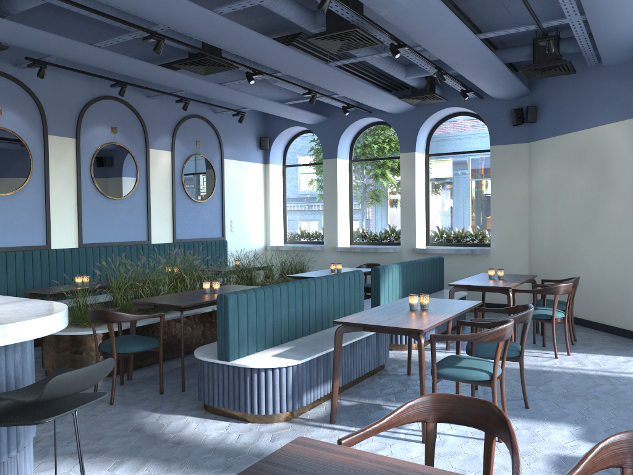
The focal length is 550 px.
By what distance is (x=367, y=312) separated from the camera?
434 cm

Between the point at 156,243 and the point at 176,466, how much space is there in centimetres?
601

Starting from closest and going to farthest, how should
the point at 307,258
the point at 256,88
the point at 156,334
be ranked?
the point at 156,334
the point at 256,88
the point at 307,258

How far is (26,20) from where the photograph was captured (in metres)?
6.48

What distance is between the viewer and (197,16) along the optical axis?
514 centimetres

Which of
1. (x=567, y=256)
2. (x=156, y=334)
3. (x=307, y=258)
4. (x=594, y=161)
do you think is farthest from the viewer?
(x=307, y=258)

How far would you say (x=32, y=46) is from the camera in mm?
5831

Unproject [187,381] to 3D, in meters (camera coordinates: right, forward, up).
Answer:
(-1.20, 5.11, -1.35)

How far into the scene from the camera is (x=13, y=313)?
2.37 meters

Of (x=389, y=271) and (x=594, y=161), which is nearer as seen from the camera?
(x=389, y=271)

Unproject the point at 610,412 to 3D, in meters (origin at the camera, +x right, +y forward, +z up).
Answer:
(2.24, 4.18, -1.33)

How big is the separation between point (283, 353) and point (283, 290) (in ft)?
1.84

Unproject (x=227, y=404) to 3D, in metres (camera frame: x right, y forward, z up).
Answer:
(-0.67, 4.11, -1.25)

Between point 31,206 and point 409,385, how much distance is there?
5357 millimetres

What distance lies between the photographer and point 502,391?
383 cm

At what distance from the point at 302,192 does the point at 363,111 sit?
2274 mm

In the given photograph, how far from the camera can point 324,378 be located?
441 centimetres

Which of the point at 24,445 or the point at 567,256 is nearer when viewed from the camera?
the point at 24,445

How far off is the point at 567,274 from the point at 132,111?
694 cm

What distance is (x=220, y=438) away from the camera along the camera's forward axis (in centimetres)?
377

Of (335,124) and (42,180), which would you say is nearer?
(42,180)

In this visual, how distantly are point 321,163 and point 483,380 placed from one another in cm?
805

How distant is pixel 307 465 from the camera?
1.64 meters
